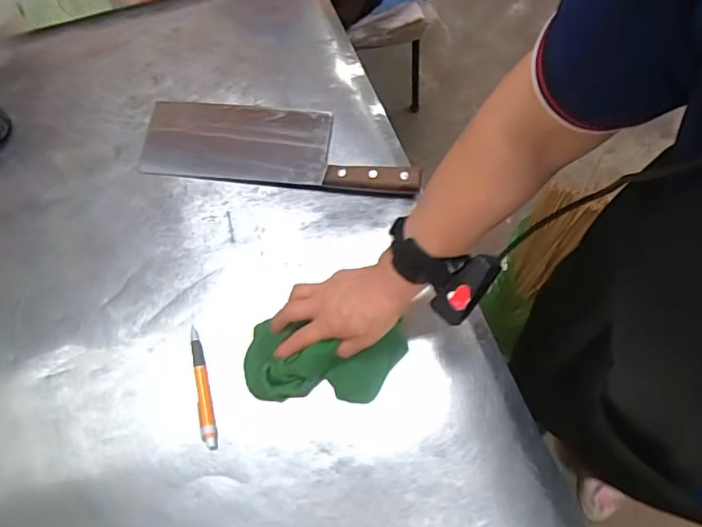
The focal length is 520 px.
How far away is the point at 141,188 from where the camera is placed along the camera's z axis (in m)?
0.650

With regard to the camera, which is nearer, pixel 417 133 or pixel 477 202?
pixel 477 202

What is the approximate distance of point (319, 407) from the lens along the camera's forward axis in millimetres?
543

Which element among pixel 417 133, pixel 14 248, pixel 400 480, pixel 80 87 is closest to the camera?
pixel 400 480

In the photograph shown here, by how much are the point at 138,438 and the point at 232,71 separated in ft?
1.544

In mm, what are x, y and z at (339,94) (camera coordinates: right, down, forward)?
(-13, -220, 699)

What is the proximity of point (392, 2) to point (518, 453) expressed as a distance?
3.329 feet

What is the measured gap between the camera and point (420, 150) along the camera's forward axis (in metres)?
1.423

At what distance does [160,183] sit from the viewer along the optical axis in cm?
65.2

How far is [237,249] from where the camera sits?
2.059ft

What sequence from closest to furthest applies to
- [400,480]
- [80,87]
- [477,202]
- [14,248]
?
[477,202], [400,480], [14,248], [80,87]

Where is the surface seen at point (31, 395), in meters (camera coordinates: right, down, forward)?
(-0.326, 0.136, 0.553)

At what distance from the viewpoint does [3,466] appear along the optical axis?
52.4cm

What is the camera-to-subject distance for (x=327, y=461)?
52.3 cm

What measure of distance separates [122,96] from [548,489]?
0.696 meters

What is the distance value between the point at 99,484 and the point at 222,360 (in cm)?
16.2

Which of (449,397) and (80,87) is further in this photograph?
(80,87)

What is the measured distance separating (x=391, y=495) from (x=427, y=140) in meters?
1.105

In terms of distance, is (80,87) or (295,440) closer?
(295,440)

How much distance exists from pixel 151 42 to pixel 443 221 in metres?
0.532

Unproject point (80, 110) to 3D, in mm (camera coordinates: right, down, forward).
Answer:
(-344, -194, 704)

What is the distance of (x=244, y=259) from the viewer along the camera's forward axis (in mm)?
624

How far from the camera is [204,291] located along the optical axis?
607 millimetres
